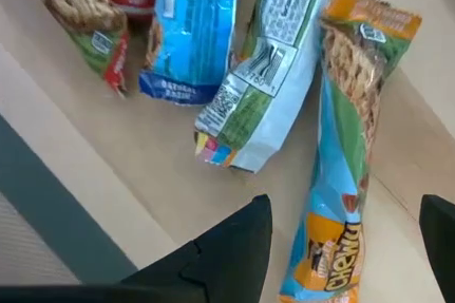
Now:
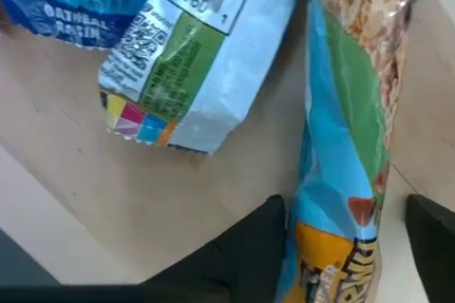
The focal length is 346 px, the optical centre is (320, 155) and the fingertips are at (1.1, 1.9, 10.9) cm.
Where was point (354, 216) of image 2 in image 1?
[345, 206]
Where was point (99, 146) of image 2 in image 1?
[183, 170]
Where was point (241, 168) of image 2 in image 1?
[274, 184]
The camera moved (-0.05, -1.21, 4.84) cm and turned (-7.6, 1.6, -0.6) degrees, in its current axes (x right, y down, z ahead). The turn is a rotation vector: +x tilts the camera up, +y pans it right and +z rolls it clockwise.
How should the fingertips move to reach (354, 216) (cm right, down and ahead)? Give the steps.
Match in image 1: (345, 206)
Lens distortion: small
Corrected for the turn = (345, 206) rotated by (7.6, -1.6, 0.6) degrees = (335, 160)
Parallax in y = 160 − 216 = -56 px
Pixels from centre = 160 − 155 = 5 px
Depth = (focal length × move down − pixels from centre × move ahead) / parallax = (346 × (-1.21) − 5 × 4.84) / (-56) = (-418.66 − 24.2) / (-56) = -442.86 / (-56) = 7.9 cm
Right of the camera = (x − centre x) × depth / focal length = (354 − 320) × 7.9 / 346 = 0.8 cm
Down from the camera = (y − centre y) × depth / focal length = (216 − 155) × 7.9 / 346 = 1.4 cm
From the fingertips = (right, down, depth) − fingertips = (0.8, 1.4, 7.9) − (1.1, 1.9, 10.9) = (-0.3, -0.5, -3.0) cm
Would closing now pinch that exact spot? maybe
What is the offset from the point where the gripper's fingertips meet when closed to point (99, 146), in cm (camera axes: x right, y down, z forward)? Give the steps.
Match in image 1: (183, 170)
Lens distortion: small
Corrected for the turn = (183, 170) rotated by (7.6, -1.6, 0.6) degrees = (171, 122)
Parallax in x = 171 − 99 = 72 px
Pixels from centre = 171 − 320 = -149 px
Depth = (focal length × move right − pixels from centre × move ahead) / parallax = (346 × (-0.05) − (-149) × 4.84) / 72 = (-17.3 − (-721.16)) / 72 = 703.86 / 72 = 9.8 cm
Right of the camera = (x − centre x) × depth / focal length = (99 − 320) × 9.8 / 346 = -6.3 cm
Down from the camera = (y − centre y) × depth / focal length = (146 − 155) × 9.8 / 346 = -0.3 cm
From the fingertips = (right, down, depth) − fingertips = (-6.3, -0.3, 9.8) − (1.1, 1.9, 10.9) = (-7.4, -2.2, -1.1) cm
Would closing now pinch that exact spot? no
